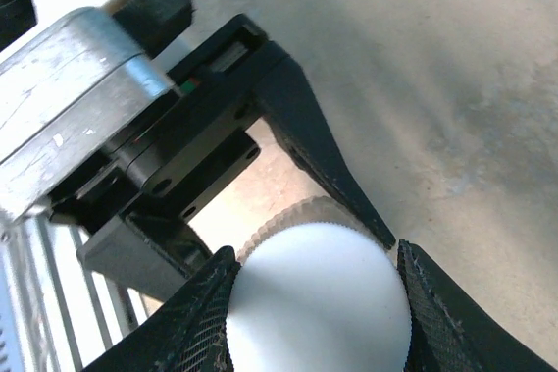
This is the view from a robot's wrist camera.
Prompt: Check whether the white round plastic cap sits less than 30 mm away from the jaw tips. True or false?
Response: true

